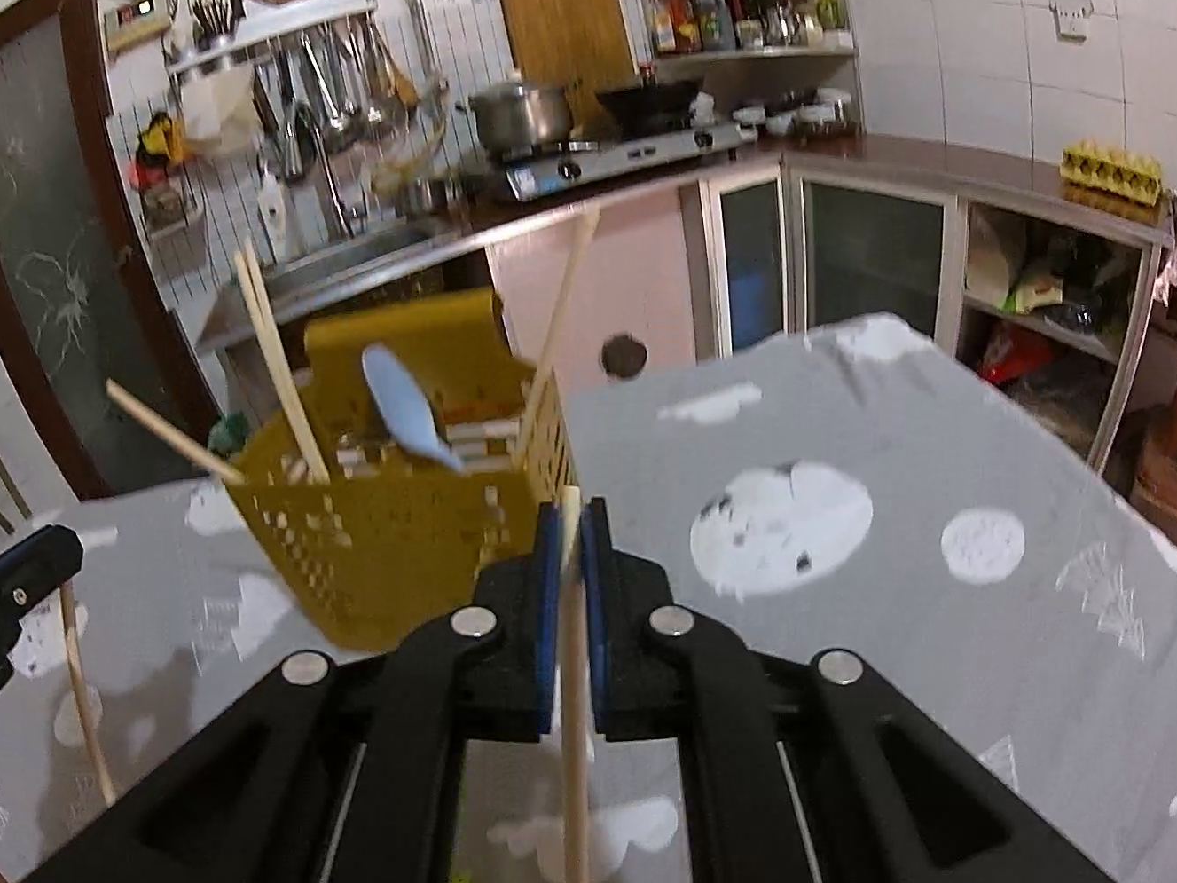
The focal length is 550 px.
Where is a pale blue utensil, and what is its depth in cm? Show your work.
Location: (400, 400)
Edges: (370, 346), (432, 459)
Size in pixels = √((432 - 370)² + (459 - 346)²) = 129 px
Physical size ≈ 6.0 cm
Distance = focal length × physical size / size in pixels = 550 × 6.0 / 129 = 25.6 cm
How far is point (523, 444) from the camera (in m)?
0.201
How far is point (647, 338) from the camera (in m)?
1.453
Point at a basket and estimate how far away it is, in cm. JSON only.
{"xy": [380, 548], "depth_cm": 21.6}
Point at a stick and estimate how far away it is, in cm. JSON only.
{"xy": [189, 448], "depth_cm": 20.1}
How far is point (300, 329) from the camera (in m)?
1.014
